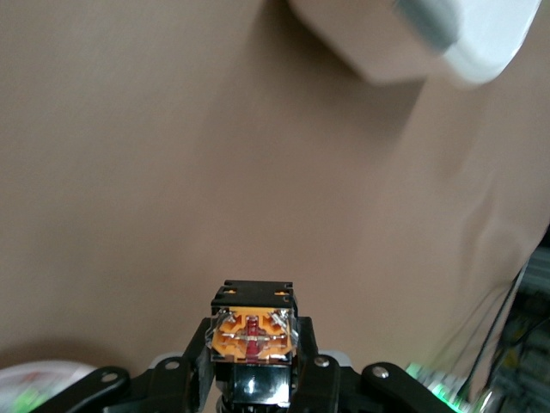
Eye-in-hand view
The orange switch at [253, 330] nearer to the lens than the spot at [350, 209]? Yes.
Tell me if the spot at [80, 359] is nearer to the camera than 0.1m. No.
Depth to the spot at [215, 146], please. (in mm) 353mm.
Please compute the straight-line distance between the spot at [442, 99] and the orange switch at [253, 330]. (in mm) 514mm.
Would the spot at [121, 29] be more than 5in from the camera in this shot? Yes.
